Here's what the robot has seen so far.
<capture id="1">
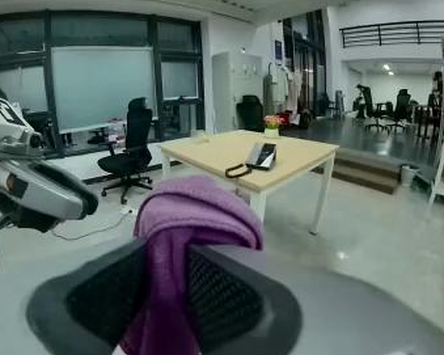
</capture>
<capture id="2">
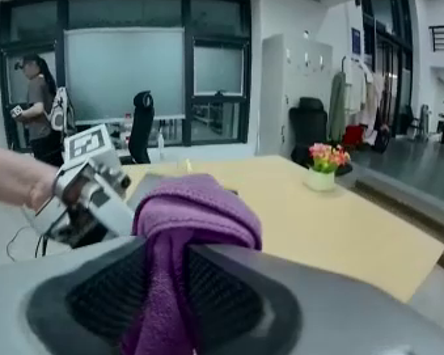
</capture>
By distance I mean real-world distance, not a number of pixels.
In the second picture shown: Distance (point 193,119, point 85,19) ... 1.97 m
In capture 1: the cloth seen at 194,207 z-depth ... 0.10 m
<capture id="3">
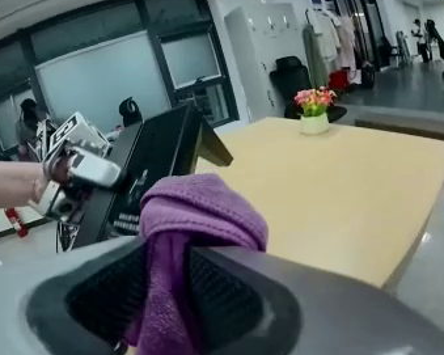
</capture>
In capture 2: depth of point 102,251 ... 0.07 m
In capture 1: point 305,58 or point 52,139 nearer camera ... point 52,139
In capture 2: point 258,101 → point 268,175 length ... 1.91 m
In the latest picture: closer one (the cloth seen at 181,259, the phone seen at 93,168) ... the cloth
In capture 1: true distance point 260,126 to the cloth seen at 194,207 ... 3.33 m
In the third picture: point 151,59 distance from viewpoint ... 2.15 m
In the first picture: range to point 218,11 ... 2.76 m
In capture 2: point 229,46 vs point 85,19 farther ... point 229,46
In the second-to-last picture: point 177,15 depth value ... 2.01 m
